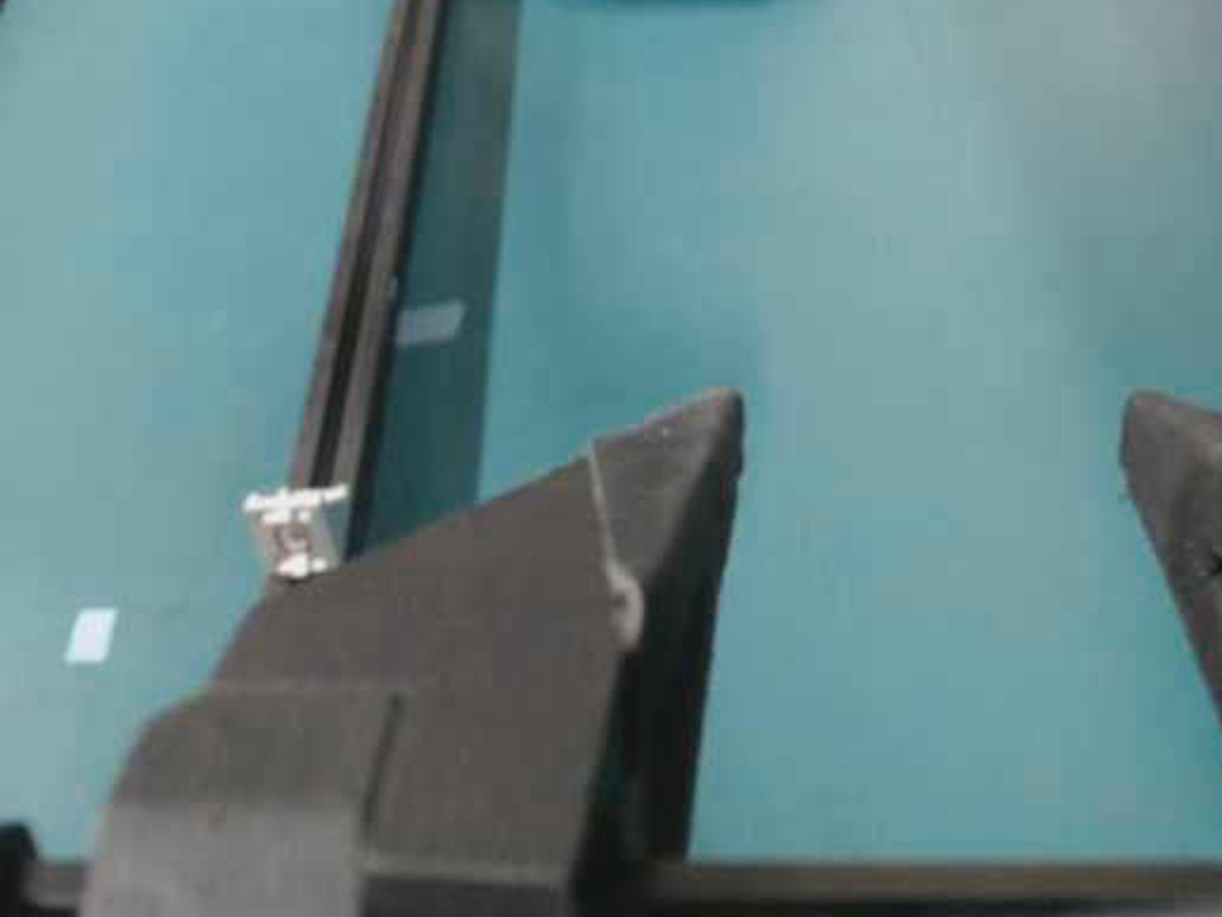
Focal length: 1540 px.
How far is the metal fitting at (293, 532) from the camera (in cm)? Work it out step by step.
Real span ~ 2.1 cm
Endpoints: (255, 534), (340, 530)
Apparent span = sqrt((340 - 255)**2 + (534 - 530)**2) = 85 px
Distance = focal length * real span / apparent span = 1540 * 2.1 / 85 = 38.0 cm
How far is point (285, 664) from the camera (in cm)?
8.1
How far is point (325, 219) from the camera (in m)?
0.585
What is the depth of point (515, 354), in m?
0.530
